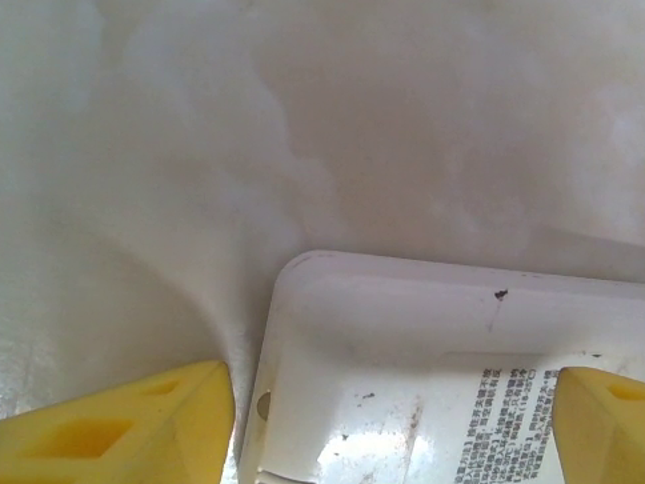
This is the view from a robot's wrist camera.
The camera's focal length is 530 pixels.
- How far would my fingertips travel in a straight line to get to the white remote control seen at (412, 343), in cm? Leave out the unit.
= 1.1
